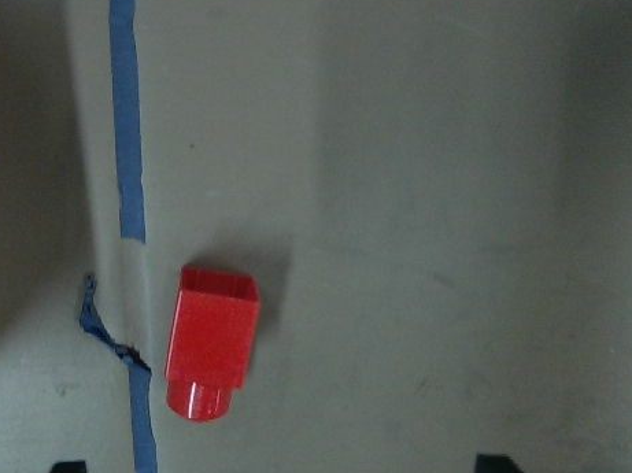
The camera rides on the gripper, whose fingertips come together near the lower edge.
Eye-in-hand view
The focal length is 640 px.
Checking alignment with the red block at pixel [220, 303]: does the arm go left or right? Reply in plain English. Measured against the claw, the red block at pixel [220, 303] lies left.
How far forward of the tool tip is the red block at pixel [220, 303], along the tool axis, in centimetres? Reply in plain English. Depth-wise, along the approach, the red block at pixel [220, 303] lies in front of the fingers by 8.1 cm.
